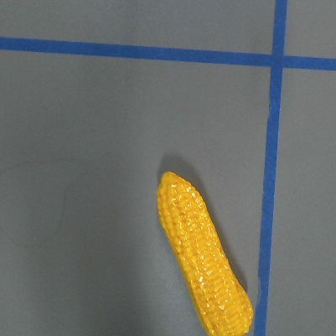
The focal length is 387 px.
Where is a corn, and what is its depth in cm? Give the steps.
Pixel: (203, 265)
Edge pixels: (179, 265), (222, 246)
Size in pixels = sqrt((222 - 179)^2 + (265 - 246)^2) = 47 px
True size: about 3.6 cm
Distance from the camera = focal length * true size / size in pixels = 387 * 3.6 / 47 = 29.6 cm
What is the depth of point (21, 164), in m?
0.31
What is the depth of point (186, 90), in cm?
31.6
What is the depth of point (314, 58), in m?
0.32
